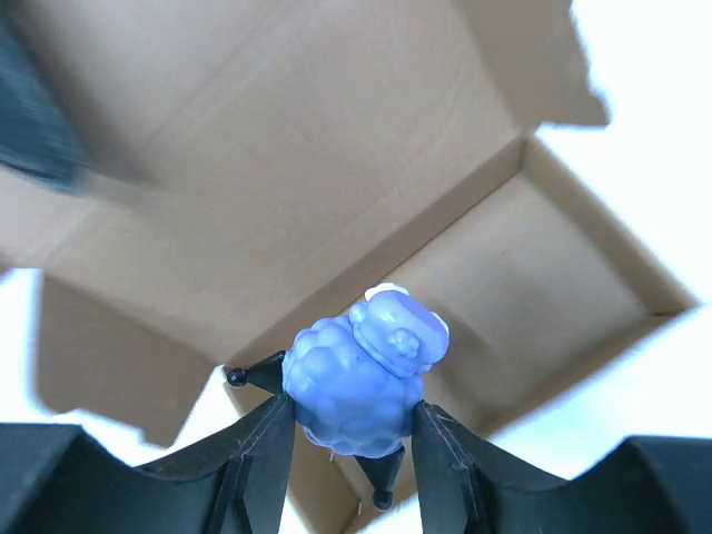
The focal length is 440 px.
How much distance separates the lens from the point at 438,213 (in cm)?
21.6

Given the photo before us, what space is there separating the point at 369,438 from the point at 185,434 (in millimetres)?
186

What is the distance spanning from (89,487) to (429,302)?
0.20 metres

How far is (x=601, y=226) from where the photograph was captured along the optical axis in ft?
0.68

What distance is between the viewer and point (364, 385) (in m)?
0.12

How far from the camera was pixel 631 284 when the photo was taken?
0.20 metres

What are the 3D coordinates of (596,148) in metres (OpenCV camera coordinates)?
(0.115, -0.055, 0.206)

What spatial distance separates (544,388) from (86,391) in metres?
0.20

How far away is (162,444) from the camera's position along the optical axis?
0.18 metres

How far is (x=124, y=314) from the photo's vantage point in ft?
0.62

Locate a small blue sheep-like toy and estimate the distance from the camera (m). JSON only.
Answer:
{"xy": [362, 384], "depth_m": 0.125}

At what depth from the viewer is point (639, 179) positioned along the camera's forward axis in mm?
202

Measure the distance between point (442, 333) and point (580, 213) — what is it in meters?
0.12

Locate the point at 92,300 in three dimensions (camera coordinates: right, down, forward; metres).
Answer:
(-0.109, 0.015, 0.181)

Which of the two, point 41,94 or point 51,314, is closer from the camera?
point 41,94

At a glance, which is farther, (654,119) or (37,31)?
(654,119)

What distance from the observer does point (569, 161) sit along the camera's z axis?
209 millimetres

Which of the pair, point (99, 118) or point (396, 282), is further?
point (396, 282)
